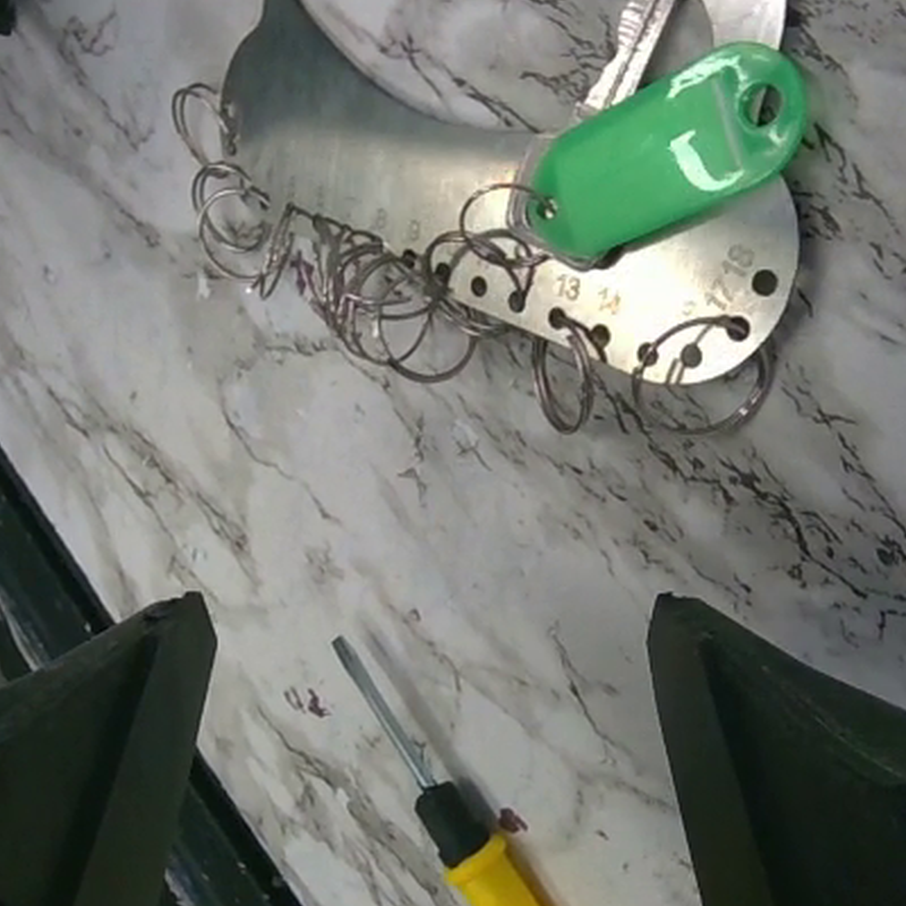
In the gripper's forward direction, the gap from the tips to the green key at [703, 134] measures 2.0 inches.
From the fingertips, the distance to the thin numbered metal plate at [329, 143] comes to 4.5 inches.
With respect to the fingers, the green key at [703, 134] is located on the right.
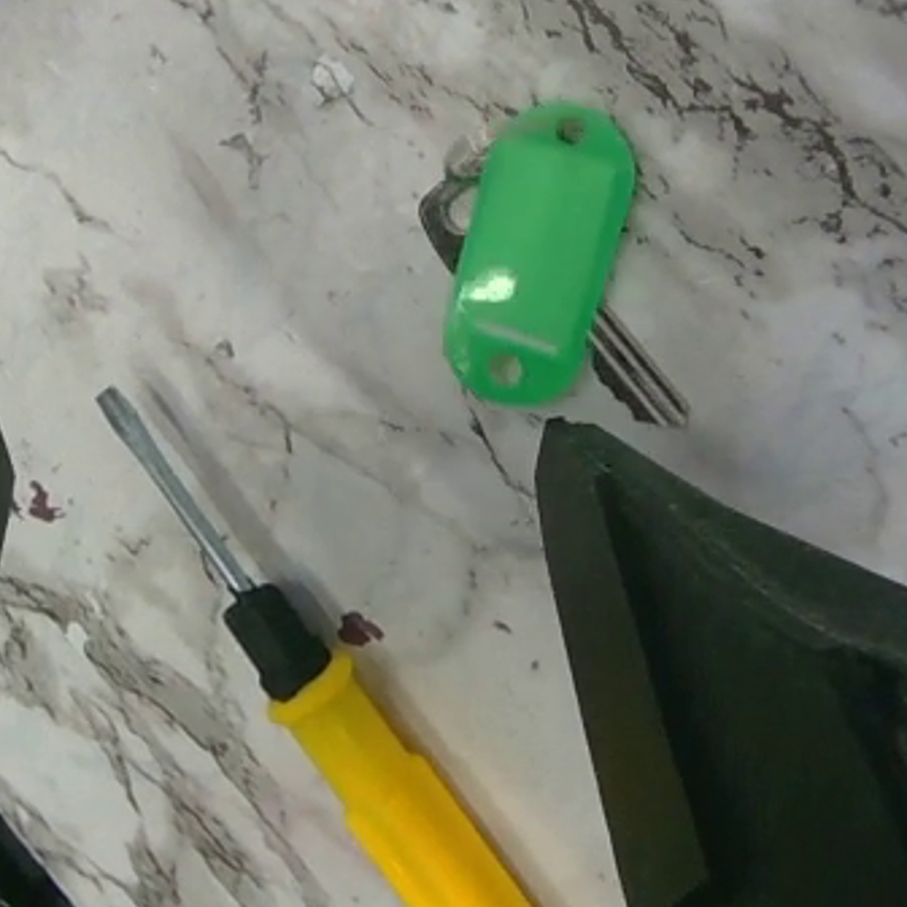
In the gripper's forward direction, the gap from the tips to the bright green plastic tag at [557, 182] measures 1.2 inches.
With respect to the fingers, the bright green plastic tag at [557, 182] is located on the right.
